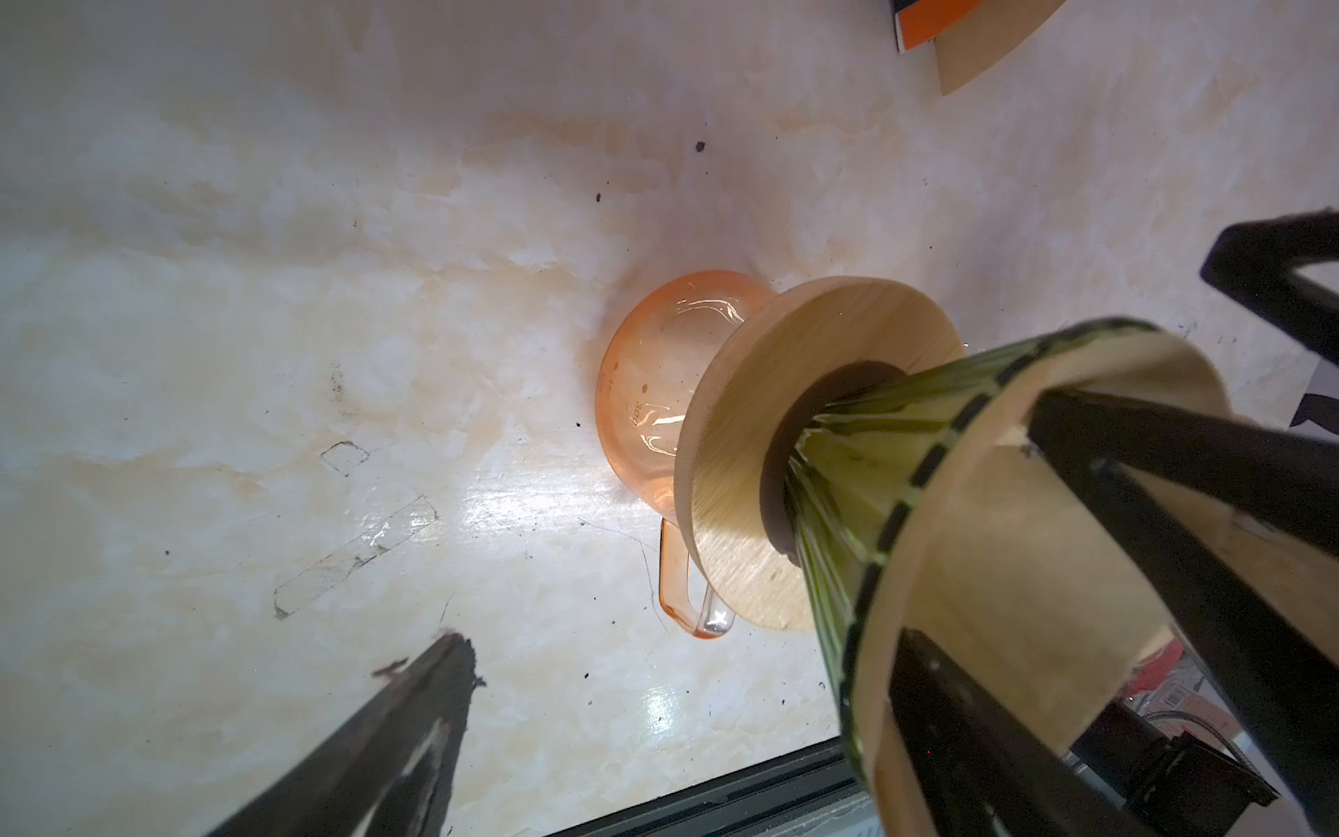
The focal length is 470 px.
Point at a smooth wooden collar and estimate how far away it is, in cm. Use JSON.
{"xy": [740, 464], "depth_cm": 12.0}
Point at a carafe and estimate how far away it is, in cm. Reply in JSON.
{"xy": [653, 377], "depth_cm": 21.3}
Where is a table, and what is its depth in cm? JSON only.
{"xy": [290, 290], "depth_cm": 15.8}
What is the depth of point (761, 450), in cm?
12.1
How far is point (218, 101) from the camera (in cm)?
13.9
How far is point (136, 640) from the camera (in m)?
0.170
